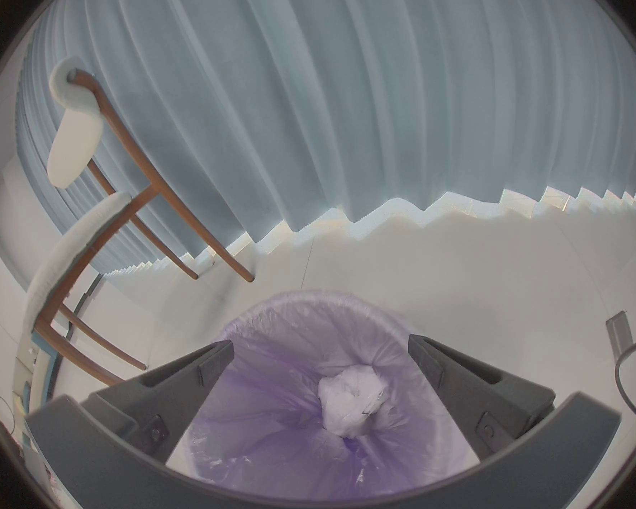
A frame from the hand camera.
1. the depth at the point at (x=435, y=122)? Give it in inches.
The point at (x=435, y=122) sits about 12.6 inches away.
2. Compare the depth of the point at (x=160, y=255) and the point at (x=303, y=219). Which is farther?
That would be the point at (x=160, y=255).
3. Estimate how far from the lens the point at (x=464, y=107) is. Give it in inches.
Somewhere near 11.7 inches.
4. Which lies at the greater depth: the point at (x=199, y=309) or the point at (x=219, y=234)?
That's the point at (x=219, y=234).
